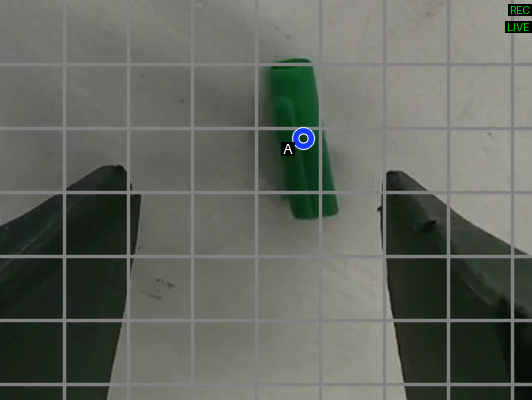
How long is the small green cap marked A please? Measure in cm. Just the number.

4.2

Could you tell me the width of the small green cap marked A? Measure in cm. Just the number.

1.2

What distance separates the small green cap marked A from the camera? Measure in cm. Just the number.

16.1

